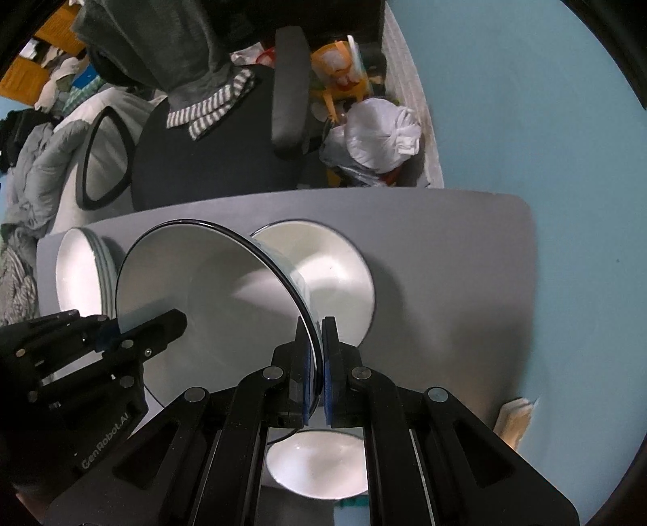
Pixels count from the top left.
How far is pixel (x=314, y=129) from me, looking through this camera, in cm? 72.5 cm
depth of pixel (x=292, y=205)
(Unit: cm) 22.2 cm
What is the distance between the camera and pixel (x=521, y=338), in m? 0.190 m
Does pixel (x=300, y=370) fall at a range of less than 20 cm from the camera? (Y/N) Y
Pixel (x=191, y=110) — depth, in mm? 450 mm
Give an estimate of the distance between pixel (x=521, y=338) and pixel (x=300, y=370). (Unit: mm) 256 mm
